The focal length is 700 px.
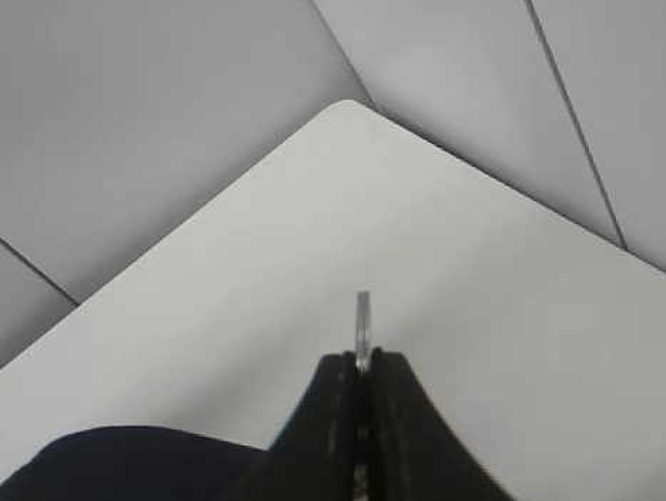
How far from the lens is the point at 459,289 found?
0.456 meters

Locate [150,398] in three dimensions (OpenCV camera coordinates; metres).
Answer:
(-0.144, 0.118, 0.564)

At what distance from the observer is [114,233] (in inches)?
29.73

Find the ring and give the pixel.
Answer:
[361,314]

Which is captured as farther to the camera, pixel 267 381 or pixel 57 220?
pixel 57 220

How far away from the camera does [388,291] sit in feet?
1.622

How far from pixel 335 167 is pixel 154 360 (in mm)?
239

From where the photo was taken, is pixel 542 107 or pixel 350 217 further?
pixel 350 217

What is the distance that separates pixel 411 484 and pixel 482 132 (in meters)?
0.447

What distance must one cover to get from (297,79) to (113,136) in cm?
19.7

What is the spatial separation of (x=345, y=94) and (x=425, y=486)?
2.390 ft

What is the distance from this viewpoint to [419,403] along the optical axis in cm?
9.7

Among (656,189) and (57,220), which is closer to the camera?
(656,189)

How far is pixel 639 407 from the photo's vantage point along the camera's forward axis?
0.329 m

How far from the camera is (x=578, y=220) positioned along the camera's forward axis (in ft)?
1.464

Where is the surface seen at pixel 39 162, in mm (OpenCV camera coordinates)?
(-282, -85, 695)

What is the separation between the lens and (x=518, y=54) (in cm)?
36.5

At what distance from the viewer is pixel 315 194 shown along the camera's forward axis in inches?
25.65
